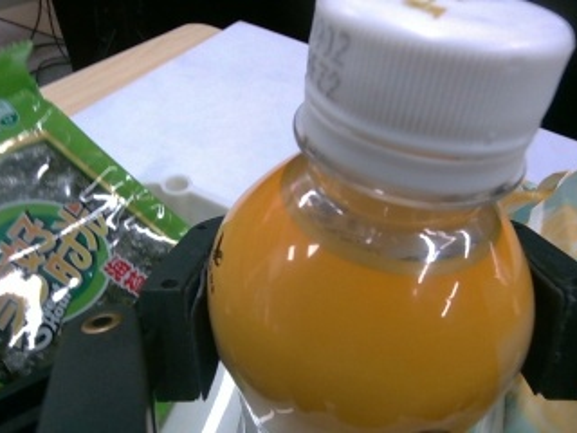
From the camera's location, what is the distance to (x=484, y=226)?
6.3 cm

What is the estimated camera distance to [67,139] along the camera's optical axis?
181 millimetres

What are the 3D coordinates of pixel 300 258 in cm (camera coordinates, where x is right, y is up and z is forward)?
(0.2, -0.7, 6.2)

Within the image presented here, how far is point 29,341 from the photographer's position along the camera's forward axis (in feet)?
0.485

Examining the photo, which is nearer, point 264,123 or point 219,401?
point 219,401

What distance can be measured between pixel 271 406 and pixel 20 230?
138 mm

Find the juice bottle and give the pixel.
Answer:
(368,307)

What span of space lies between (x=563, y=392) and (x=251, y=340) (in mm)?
61

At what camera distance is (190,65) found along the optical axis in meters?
0.393

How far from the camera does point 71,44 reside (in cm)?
120.1

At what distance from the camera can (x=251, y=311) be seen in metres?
0.066

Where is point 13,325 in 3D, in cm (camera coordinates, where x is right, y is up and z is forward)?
(-9.8, -3.9, 14.7)

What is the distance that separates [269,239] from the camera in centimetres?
6.6

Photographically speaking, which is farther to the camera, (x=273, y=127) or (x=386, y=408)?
(x=273, y=127)

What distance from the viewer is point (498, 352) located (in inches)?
2.43

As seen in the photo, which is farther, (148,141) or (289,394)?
(148,141)

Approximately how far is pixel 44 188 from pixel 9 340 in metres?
0.060

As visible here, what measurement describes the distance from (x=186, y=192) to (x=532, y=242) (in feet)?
0.574
